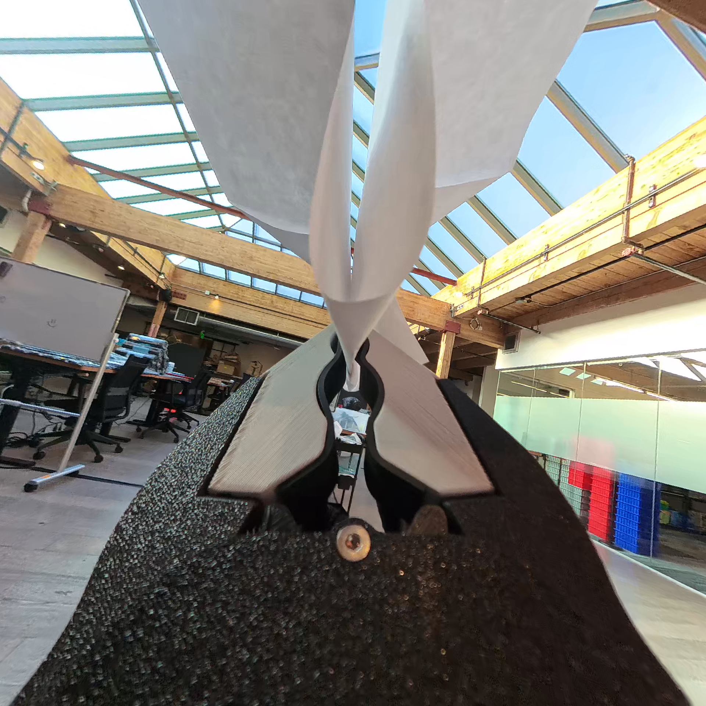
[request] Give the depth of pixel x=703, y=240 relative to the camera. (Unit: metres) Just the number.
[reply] 3.103
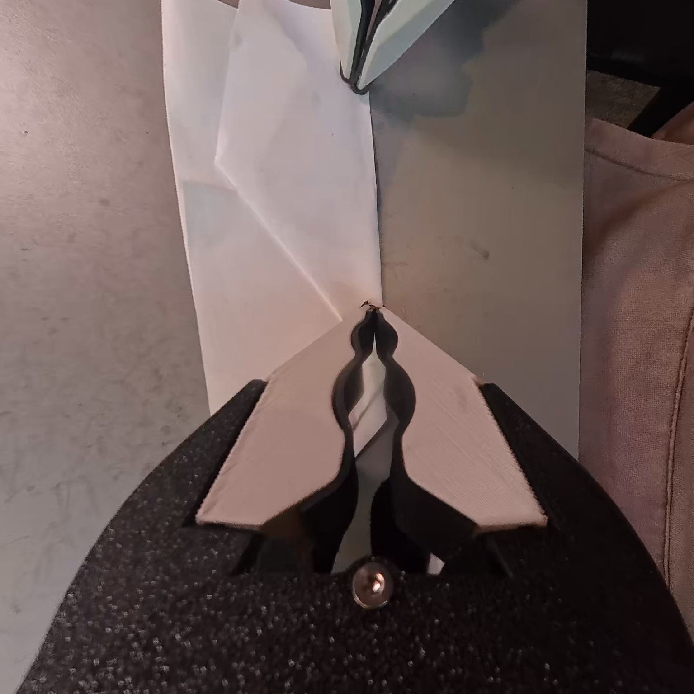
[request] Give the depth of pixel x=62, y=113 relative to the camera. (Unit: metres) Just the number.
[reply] 0.152
